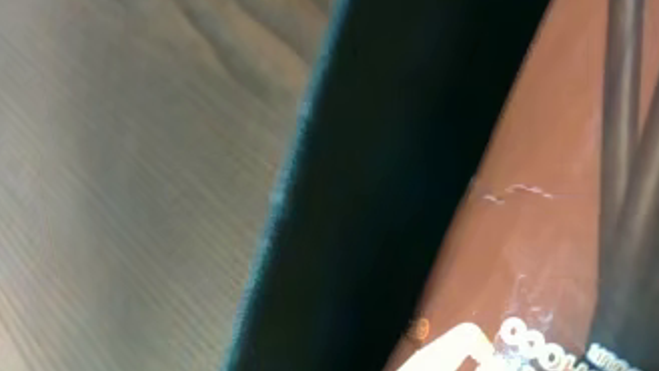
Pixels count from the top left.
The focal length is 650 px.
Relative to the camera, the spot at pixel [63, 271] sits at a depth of 29.3 centimeters.
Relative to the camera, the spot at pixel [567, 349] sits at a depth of 9.1 centimeters.
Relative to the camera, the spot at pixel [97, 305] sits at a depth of 27.6 centimeters.
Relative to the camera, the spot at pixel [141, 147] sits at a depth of 25.1 centimeters.
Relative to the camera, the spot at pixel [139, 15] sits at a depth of 24.8 centimeters.
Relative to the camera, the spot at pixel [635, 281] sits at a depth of 8.6 centimeters.
